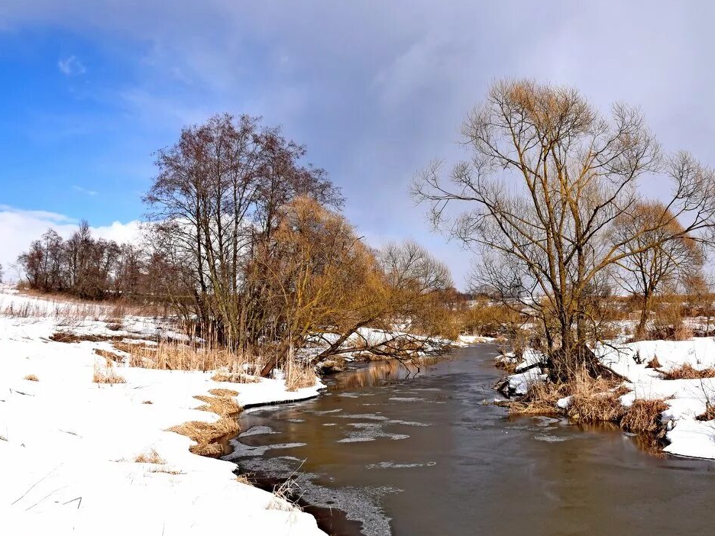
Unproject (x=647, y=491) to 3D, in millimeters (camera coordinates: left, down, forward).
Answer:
(-3889, 3000, 6650)

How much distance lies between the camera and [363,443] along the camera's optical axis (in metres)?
9.72

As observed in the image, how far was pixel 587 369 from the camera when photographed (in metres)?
13.5

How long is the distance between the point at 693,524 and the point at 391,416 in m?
7.60

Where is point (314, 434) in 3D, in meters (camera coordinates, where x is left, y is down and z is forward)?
(0.89, 3.47, 10.59)

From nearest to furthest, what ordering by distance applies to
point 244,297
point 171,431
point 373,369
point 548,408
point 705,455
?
point 705,455 → point 171,431 → point 548,408 → point 244,297 → point 373,369

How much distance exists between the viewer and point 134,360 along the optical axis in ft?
53.0

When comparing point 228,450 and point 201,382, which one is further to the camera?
point 201,382

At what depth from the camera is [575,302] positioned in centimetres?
1382

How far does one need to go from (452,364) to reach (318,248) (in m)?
10.6

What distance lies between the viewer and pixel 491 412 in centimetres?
1266

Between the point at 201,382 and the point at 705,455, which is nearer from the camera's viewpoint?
the point at 705,455

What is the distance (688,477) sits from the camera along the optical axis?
23.5ft

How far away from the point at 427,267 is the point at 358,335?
28732 mm

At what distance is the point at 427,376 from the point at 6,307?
19.7 metres

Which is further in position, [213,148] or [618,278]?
[213,148]

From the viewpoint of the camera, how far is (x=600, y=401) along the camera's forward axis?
1166 cm

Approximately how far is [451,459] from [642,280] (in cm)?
1973

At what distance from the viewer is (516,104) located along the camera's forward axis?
1426 cm

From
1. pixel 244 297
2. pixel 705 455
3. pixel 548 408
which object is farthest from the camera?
pixel 244 297

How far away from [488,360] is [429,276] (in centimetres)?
1628

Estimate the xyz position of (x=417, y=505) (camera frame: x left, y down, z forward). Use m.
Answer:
(-0.77, 3.03, 6.44)

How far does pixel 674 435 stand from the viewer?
357 inches
